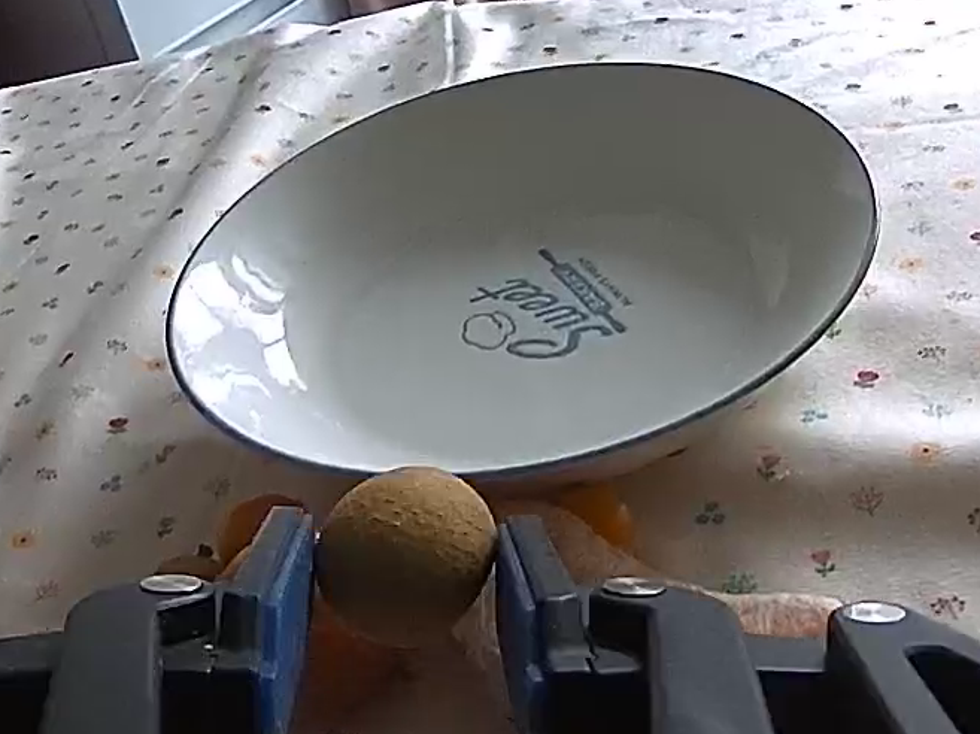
Quick check: width of the tan round fruit located at (409, 540)? Reply in plain English.
Somewhere near 0.021 m.
which one is more distant the white plate or the tan round fruit located at (409, 540)
Reply in plain English.
Probably the white plate.
